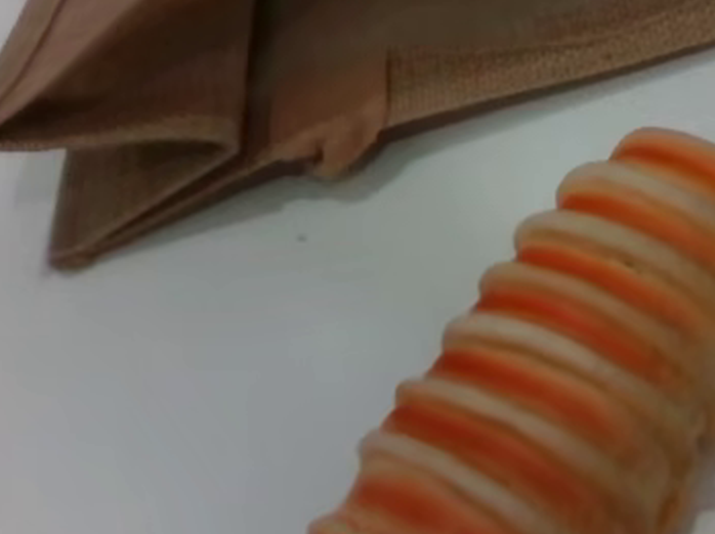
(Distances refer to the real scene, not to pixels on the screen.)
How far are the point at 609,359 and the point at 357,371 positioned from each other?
8.4cm

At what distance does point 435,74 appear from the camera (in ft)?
1.146

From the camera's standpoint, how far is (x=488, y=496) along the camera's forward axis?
0.226 metres

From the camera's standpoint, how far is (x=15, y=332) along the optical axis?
14.52 inches

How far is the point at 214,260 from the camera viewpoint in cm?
35.4

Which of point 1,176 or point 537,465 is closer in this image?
point 537,465

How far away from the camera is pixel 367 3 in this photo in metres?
0.379

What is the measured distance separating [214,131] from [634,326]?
0.517 ft

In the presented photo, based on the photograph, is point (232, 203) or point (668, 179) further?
point (232, 203)

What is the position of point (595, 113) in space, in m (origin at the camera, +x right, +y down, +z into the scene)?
(0.064, -0.041, 0.330)

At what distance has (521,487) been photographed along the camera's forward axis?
23.0 cm

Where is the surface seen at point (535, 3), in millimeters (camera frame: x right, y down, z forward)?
(51, -75, 348)

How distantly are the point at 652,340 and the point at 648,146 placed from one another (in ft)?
0.162

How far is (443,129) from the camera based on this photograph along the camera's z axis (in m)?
0.348

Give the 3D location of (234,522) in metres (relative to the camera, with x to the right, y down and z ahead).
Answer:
(-0.029, 0.060, 0.297)

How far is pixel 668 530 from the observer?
0.806 feet

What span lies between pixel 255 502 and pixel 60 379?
8.2 centimetres

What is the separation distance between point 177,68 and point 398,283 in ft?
0.357

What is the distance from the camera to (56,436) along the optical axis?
0.336 metres

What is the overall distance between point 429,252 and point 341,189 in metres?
0.040

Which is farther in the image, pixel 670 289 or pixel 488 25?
pixel 488 25
